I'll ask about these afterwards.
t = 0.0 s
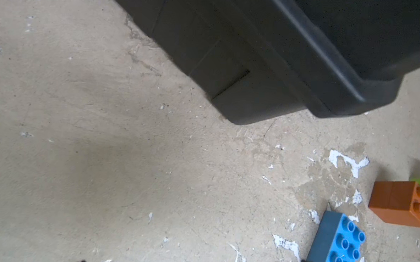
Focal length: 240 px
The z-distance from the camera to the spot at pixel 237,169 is 20 centimeters.
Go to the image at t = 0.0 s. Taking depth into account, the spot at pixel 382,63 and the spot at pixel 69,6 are 19 centimeters apart.
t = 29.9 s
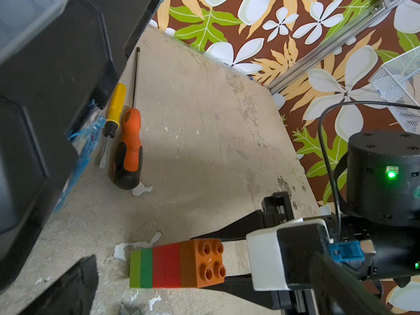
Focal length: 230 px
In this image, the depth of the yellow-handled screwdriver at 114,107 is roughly 30 centimeters.
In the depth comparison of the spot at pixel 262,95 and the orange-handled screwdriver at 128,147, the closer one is the orange-handled screwdriver at 128,147.
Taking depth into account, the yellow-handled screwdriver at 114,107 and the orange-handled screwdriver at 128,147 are 6 centimeters apart.
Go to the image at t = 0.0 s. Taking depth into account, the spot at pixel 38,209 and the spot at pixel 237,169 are 15 centimeters apart.
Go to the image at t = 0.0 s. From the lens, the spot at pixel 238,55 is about 14 centimeters away.
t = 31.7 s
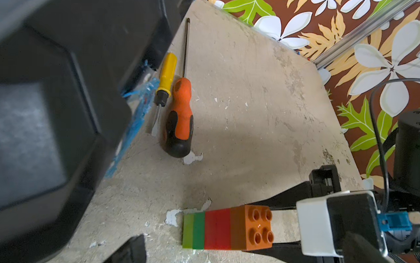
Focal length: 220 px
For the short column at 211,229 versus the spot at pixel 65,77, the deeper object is the short column at 211,229.
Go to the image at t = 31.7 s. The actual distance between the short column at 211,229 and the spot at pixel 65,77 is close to 18 centimeters.
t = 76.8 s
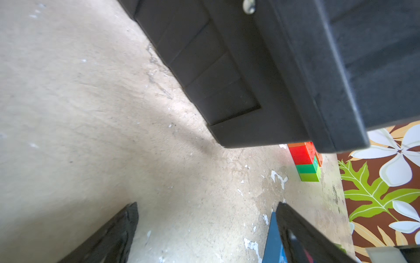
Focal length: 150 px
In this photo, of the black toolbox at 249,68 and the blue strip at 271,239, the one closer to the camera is the black toolbox.
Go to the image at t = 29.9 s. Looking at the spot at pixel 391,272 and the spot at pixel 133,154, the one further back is the spot at pixel 133,154.
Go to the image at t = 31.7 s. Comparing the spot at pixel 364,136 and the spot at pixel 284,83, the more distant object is the spot at pixel 364,136.
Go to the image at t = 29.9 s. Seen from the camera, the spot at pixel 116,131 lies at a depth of 29 centimeters.
